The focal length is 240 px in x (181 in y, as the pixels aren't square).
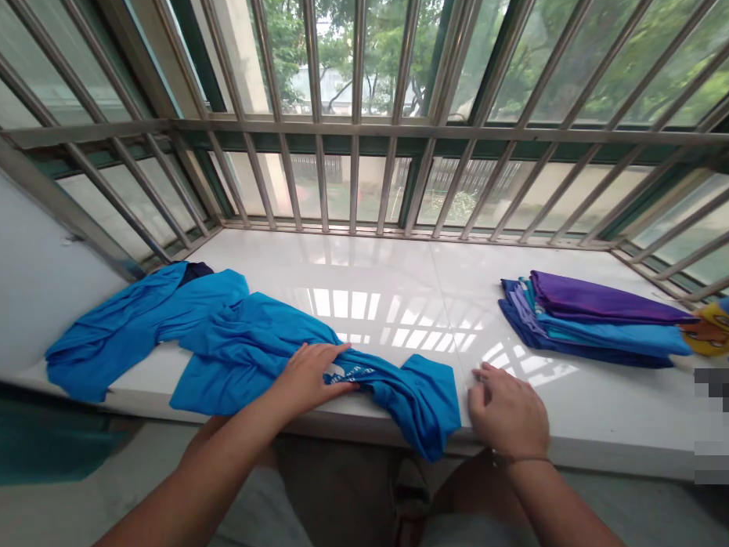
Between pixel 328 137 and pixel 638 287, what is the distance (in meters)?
1.069

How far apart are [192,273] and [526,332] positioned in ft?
2.740

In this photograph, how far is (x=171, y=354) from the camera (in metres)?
0.480

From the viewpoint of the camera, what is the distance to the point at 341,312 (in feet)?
4.786

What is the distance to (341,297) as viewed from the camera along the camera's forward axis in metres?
1.317

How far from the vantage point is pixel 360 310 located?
142.1 centimetres

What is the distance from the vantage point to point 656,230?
2.734 feet

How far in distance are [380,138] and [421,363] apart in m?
0.735

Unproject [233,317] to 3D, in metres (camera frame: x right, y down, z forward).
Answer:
(-0.285, 0.126, 0.522)

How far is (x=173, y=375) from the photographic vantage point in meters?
0.451

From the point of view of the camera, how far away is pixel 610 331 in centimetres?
51.4

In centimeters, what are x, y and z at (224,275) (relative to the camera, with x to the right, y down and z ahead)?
(-38.8, 0.7, 65.5)

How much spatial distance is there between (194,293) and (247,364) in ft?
0.934

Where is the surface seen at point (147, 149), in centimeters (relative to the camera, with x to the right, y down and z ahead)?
(-55.3, -41.8, 56.7)

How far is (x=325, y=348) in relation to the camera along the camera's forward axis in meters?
0.446

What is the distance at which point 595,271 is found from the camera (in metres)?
0.879
